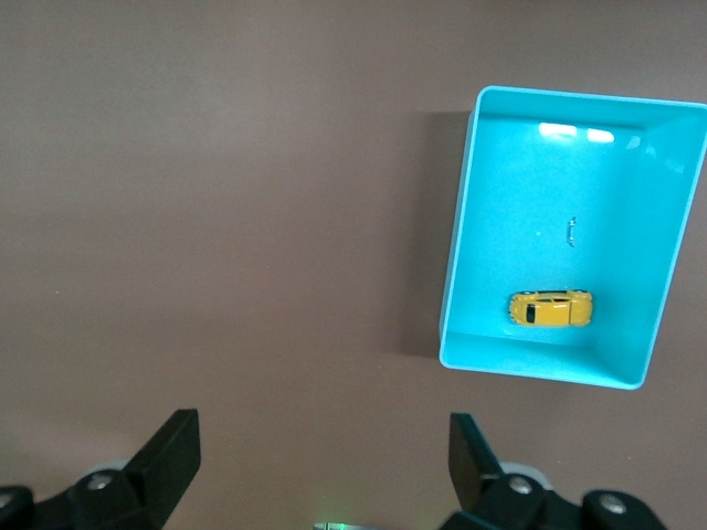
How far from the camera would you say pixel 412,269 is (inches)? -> about 23.5 in
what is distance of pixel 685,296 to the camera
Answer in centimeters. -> about 57.4 cm
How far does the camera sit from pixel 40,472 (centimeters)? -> about 71.9 cm
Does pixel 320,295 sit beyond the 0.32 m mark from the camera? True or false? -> true
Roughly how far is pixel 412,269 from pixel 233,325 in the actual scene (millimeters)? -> about 276 mm
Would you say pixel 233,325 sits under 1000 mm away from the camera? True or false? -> true
